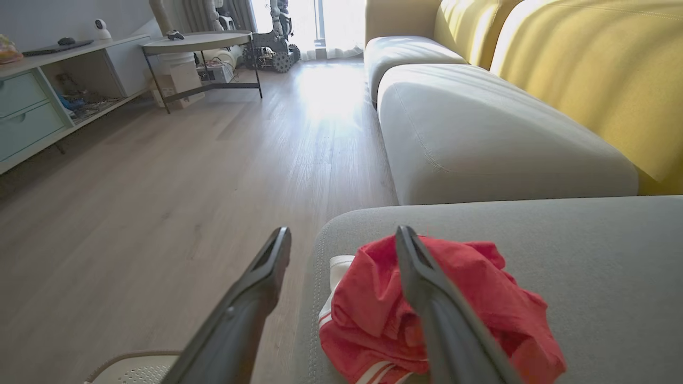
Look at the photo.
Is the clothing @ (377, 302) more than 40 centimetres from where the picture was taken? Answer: No
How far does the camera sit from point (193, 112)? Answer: Maybe 199.9 centimetres.
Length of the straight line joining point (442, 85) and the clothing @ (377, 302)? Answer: That's roughly 102.8 centimetres.
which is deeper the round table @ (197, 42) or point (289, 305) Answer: The round table @ (197, 42), it's more distant.
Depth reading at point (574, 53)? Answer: Around 83.0 centimetres.
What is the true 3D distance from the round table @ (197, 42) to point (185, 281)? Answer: I get 172.6 centimetres.
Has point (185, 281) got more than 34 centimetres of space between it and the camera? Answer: Yes
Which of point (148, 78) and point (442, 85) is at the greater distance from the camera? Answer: Farther: point (148, 78)
